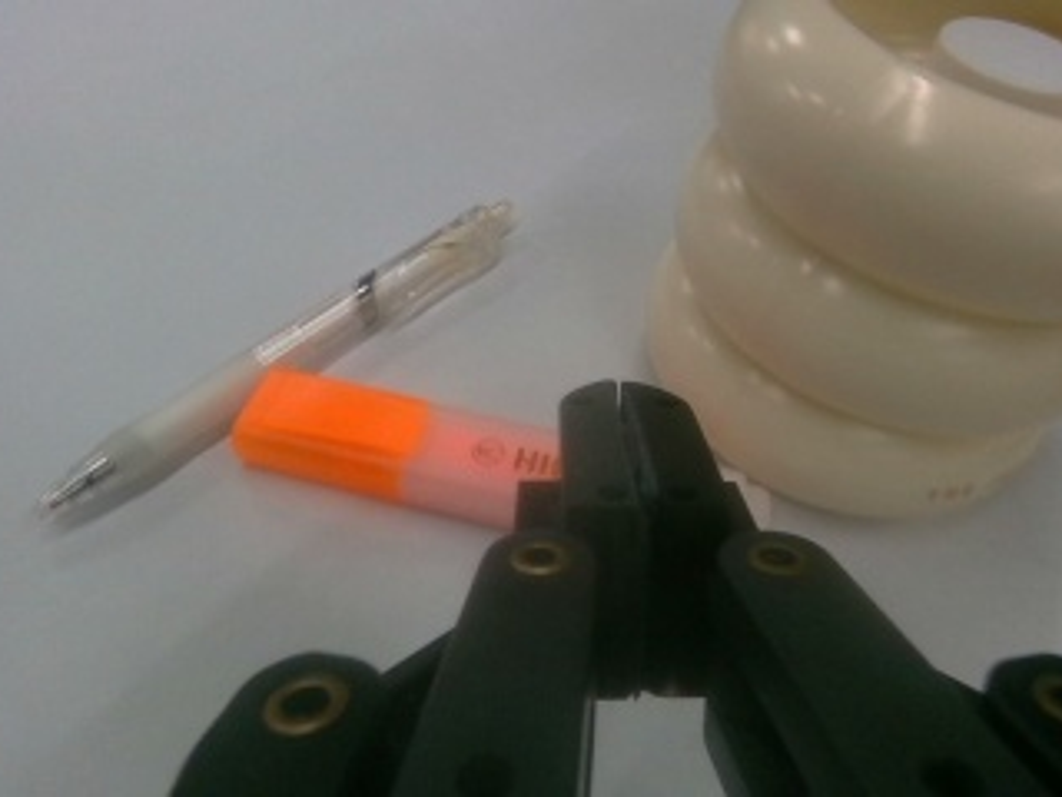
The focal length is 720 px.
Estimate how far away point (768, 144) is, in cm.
12.8
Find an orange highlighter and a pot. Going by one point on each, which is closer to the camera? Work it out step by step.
Orange highlighter: at (399, 443), depth ~ 16.0 cm
Pot: at (920, 264), depth ~ 12.0 cm
Compare the depths: 12.0 < 16.0
Closer to the camera: pot
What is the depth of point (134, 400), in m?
0.18
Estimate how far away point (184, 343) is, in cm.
18.9
